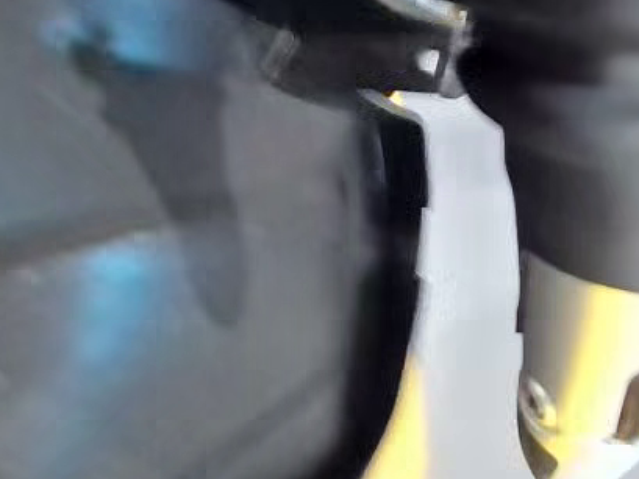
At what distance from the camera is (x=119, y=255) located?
0.134 meters

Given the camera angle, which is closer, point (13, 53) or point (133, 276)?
point (13, 53)

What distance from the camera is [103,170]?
11.8 cm

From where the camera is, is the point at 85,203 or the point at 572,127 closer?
the point at 572,127

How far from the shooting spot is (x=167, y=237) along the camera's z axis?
144 millimetres

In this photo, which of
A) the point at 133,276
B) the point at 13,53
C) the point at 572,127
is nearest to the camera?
the point at 572,127

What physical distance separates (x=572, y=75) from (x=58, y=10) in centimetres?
10.3

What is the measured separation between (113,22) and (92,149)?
0.029 m

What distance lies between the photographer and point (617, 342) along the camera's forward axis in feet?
0.294

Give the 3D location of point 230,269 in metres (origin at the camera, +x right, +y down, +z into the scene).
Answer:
(-0.031, 0.010, 0.170)

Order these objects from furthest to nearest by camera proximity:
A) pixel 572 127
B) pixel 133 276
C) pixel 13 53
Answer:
1. pixel 133 276
2. pixel 13 53
3. pixel 572 127

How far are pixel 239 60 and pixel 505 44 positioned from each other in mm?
91

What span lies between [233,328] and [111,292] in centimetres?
5.1

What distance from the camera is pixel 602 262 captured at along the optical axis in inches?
3.11

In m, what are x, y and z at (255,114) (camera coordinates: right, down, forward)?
(-0.022, -0.044, 0.165)

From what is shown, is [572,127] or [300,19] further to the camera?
[300,19]

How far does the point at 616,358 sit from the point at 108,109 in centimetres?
12.5

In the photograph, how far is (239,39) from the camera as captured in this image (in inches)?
5.15

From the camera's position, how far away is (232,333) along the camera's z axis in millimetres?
174

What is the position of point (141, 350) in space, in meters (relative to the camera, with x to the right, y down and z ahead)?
(-0.050, 0.031, 0.144)

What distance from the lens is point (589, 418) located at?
110 mm

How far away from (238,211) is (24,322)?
7.2 centimetres

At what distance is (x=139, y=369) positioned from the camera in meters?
0.144
